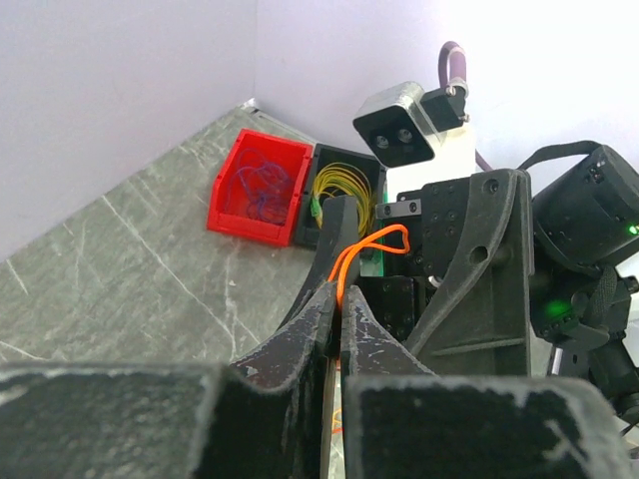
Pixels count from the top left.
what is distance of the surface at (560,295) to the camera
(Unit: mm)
roughly 246 mm
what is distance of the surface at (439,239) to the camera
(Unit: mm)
roughly 220 mm
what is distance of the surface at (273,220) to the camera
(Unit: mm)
roughly 693 mm
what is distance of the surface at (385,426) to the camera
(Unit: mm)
roughly 31 mm
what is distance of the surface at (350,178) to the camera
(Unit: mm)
roughly 740 mm
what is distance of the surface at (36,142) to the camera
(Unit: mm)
roughly 557 mm
